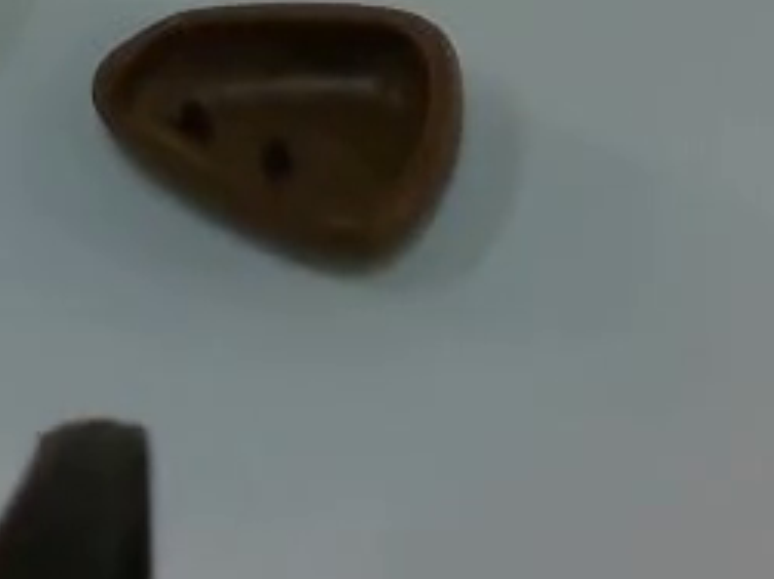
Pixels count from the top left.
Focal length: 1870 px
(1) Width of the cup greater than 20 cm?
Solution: no
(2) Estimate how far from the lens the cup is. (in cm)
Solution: 48.5 cm
